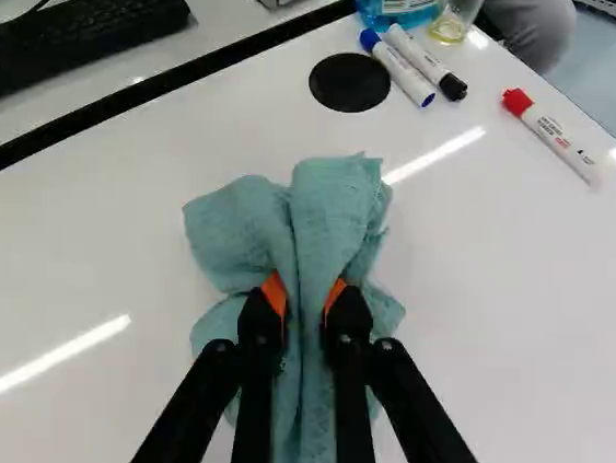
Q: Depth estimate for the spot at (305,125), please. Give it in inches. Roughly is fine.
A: about 11 in
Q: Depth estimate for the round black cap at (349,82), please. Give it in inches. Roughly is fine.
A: about 11 in
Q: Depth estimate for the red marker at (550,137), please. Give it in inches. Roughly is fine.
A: about 10 in
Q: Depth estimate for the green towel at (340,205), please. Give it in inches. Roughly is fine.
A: about 5 in
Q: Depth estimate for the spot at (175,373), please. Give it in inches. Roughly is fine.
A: about 7 in
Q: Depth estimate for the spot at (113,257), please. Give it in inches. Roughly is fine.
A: about 9 in
